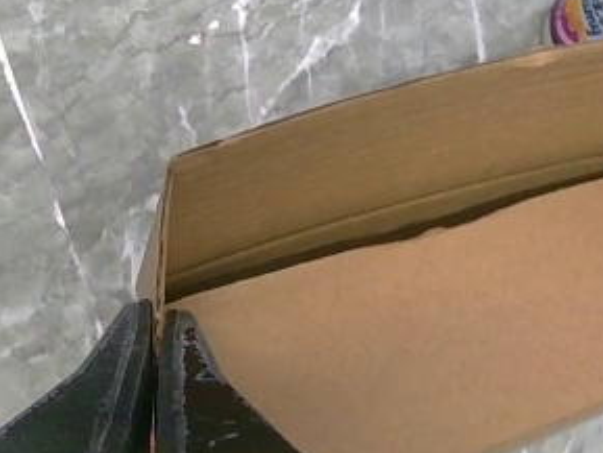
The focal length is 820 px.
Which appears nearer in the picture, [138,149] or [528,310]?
[528,310]

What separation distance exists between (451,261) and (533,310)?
0.88 inches

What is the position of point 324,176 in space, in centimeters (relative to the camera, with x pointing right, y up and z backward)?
(0.4, 1.0, -17.1)

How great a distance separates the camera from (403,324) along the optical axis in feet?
0.581

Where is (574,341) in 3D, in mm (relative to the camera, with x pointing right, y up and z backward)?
(62, -26, -195)

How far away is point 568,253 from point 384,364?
0.059m

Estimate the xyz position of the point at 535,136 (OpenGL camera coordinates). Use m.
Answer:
(0.052, 0.020, -0.192)

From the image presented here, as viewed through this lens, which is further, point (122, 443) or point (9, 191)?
point (9, 191)

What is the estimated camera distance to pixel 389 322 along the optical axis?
0.577ft

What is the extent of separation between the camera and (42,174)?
255 millimetres

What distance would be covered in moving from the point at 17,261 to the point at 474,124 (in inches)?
5.61

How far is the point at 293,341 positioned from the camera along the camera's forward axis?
167 mm

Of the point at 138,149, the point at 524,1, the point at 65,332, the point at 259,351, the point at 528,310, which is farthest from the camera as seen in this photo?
the point at 524,1

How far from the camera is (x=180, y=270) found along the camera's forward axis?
169 millimetres

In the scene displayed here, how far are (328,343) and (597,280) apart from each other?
74 mm

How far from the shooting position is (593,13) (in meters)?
0.335

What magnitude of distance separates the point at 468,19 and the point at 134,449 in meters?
0.303

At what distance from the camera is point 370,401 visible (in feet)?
0.550

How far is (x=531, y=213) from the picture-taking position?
202 millimetres

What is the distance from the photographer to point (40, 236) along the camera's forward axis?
0.249 m

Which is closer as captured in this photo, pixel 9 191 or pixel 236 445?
pixel 236 445

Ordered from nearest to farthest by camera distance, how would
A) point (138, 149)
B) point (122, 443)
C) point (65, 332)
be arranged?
point (122, 443)
point (65, 332)
point (138, 149)
